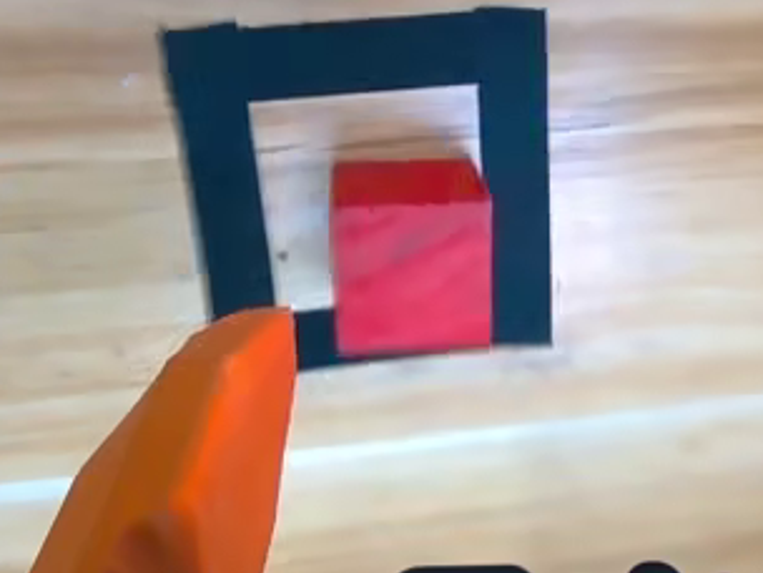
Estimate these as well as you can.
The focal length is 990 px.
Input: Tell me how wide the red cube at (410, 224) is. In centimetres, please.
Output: 3.9
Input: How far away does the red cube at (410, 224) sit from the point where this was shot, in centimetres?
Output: 24.3
